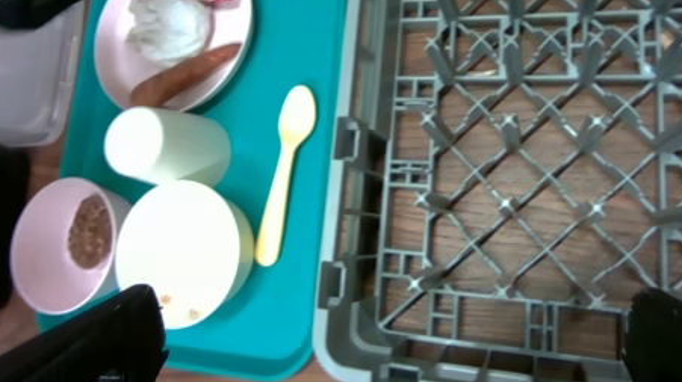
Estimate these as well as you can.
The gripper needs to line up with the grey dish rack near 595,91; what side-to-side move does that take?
Right 6.0 in.

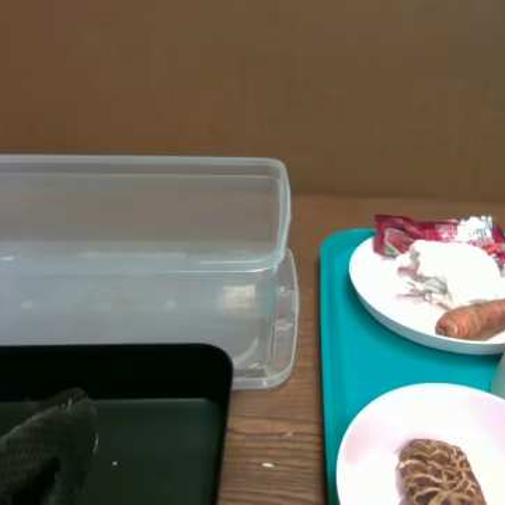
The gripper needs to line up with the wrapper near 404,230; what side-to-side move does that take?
Right 3.4 in.

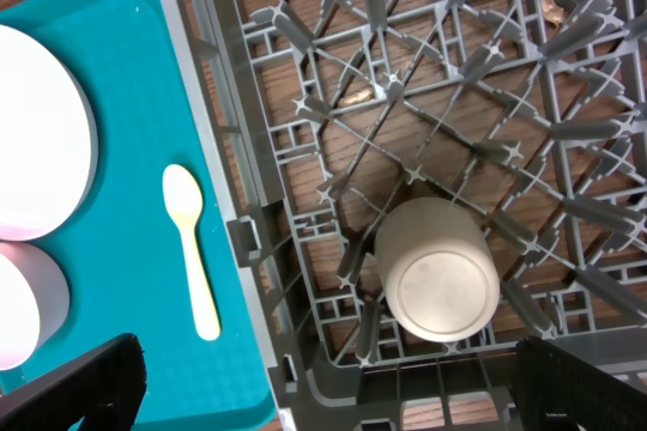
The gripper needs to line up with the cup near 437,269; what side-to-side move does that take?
Right 2.1 in.

